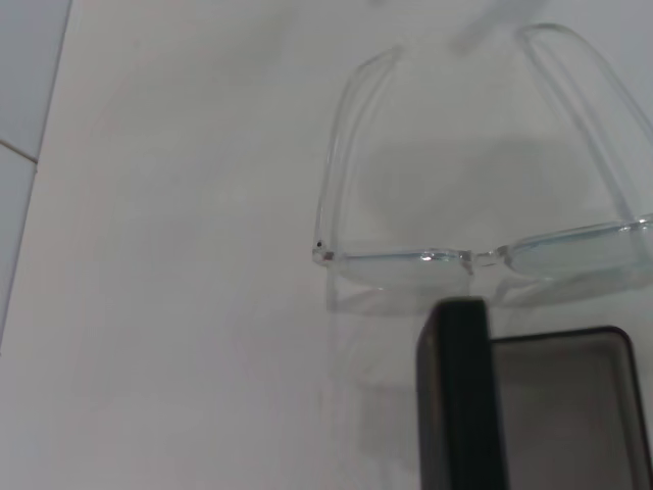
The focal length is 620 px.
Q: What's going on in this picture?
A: A pair of clear-framed glasses lies with its arms open on a pale surface, with a dark-edged, grey-faced object in the lower right.
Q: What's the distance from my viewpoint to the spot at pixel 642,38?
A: 11.4 inches.
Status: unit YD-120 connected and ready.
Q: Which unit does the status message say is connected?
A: Unit YD-120
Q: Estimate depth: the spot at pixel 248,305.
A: 13.2 inches.
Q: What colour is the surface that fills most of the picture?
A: The surface is a pale greyish white.
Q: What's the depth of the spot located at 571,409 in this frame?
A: Close to 9.7 inches.
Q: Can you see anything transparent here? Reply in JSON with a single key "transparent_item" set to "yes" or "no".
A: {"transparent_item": "yes"}
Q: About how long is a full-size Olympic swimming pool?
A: An Olympic swimming pool is 50 metres long.
